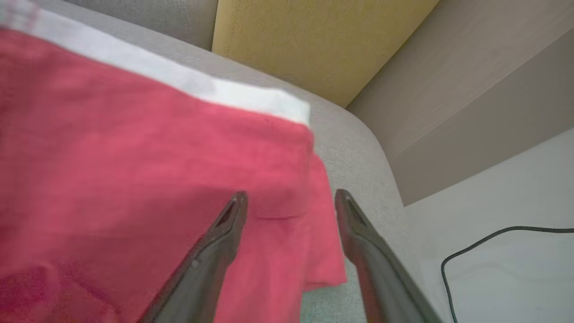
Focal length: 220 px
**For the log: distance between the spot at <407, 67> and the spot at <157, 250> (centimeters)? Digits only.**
46

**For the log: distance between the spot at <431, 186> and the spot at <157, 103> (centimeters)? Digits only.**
55

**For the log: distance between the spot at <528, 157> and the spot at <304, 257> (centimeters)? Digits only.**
53

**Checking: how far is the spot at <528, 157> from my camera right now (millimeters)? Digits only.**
411

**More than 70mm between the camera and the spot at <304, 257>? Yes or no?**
Yes

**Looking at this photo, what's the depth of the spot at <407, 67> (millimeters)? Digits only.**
389

